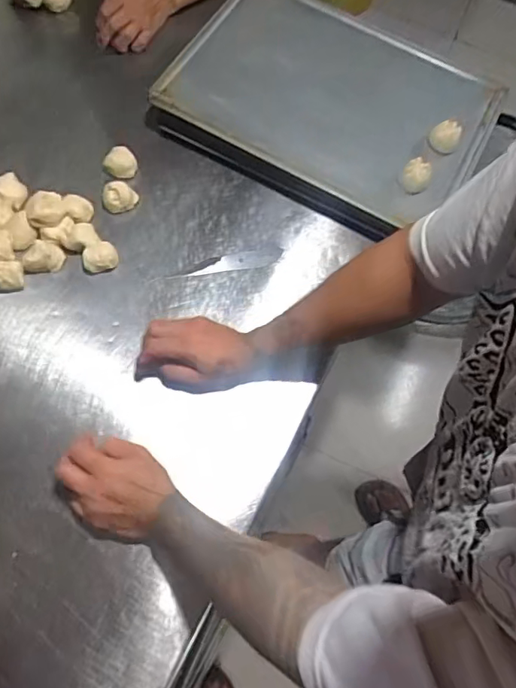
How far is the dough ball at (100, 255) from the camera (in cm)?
72.0
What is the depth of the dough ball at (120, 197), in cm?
75.6
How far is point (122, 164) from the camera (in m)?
0.765
